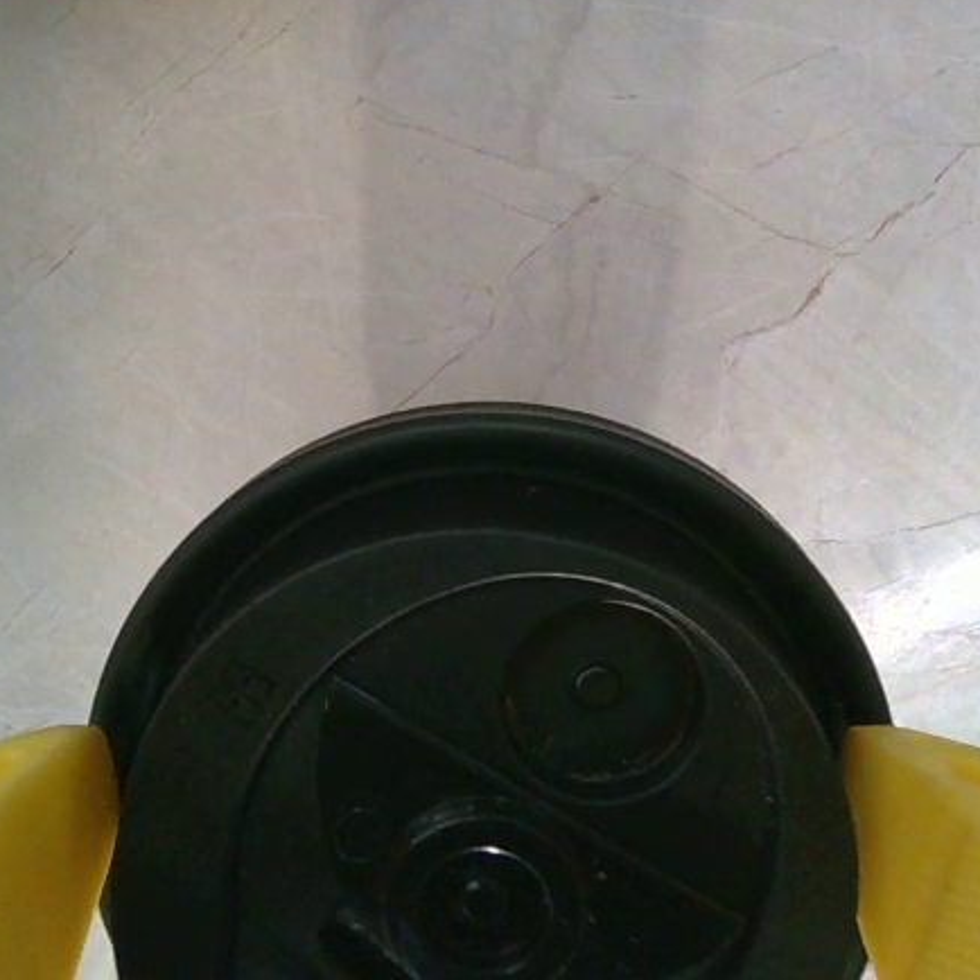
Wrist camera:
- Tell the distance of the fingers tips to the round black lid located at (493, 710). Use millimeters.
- It's 15 millimeters.
